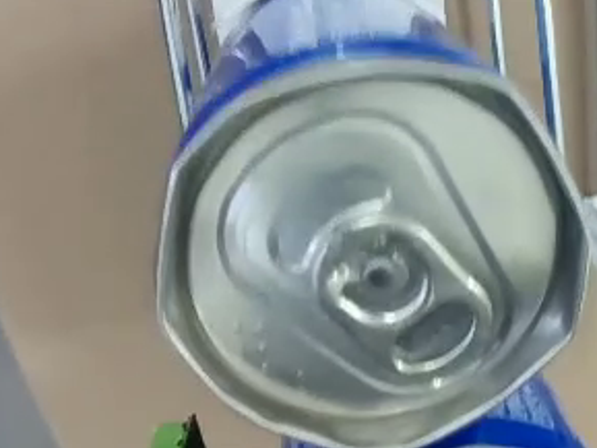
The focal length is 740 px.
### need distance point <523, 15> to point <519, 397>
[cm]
Close to 13.8 cm.

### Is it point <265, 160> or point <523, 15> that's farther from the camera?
It would be point <523, 15>.

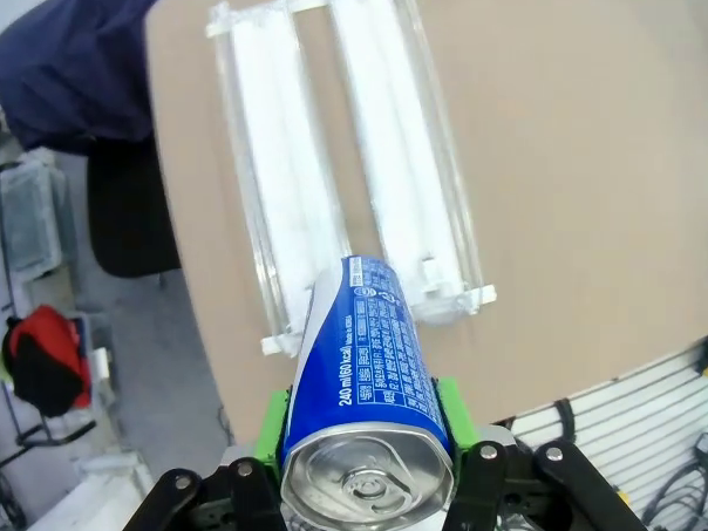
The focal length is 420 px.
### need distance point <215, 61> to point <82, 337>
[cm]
Close to 119.0 cm.

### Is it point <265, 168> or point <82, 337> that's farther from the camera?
It would be point <82, 337>.

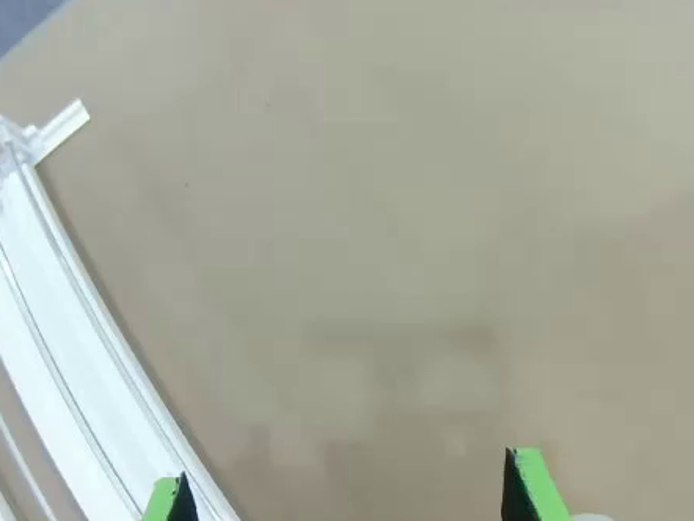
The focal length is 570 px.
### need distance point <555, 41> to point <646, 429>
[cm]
Close to 19.5 cm.

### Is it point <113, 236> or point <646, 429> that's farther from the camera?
It would be point <113, 236>.

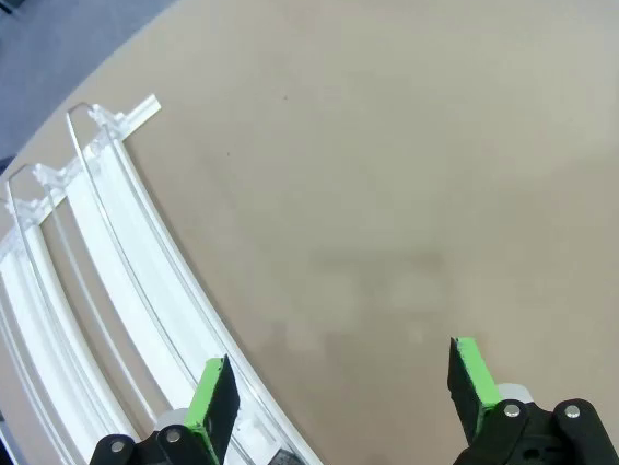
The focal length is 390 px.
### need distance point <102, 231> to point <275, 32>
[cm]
Close to 20.4 cm.

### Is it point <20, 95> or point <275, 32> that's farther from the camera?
It would be point <20, 95>.

